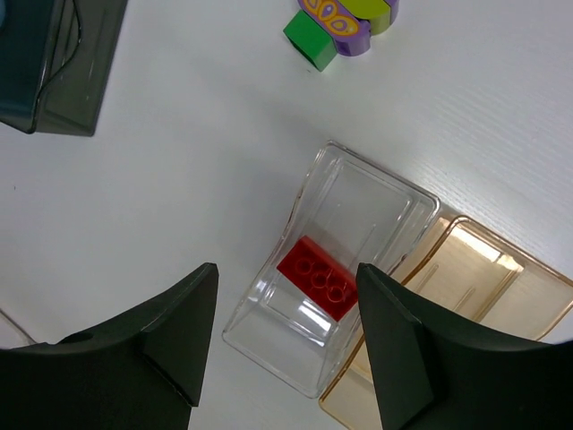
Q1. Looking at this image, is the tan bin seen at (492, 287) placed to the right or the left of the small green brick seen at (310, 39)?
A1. right

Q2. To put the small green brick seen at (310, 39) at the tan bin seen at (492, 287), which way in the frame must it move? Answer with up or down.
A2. down

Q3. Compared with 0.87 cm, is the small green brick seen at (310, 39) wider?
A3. yes

